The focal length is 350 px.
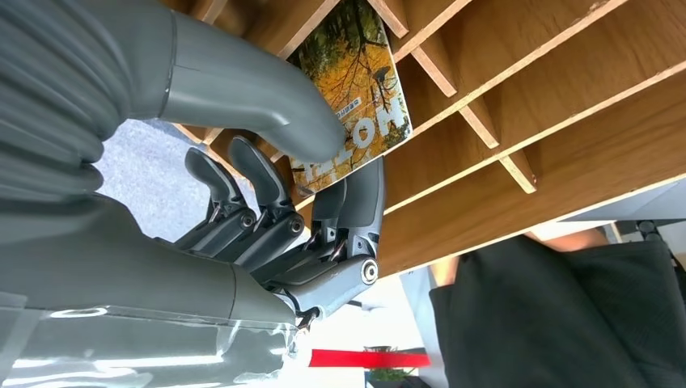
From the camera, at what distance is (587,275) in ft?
2.01

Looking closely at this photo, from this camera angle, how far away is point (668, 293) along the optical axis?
1.810 feet

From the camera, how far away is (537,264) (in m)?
0.66

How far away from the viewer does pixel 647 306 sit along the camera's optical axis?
1.834 feet

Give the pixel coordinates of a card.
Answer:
(352, 97)

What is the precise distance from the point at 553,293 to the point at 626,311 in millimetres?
104

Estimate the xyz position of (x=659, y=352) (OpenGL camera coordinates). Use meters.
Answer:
(0.493, -0.240, -0.537)

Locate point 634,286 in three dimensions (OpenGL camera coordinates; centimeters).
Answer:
(48.8, -14.7, -57.4)

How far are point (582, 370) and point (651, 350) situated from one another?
0.339 ft

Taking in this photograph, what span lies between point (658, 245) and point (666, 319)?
119 millimetres

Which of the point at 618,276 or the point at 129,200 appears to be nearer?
the point at 618,276

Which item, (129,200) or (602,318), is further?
(129,200)

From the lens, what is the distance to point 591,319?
0.59 metres

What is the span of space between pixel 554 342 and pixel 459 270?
219 mm

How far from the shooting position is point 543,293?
0.64 metres

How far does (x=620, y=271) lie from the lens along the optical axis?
0.59 metres

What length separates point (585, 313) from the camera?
594mm

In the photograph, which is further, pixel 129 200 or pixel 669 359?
pixel 129 200
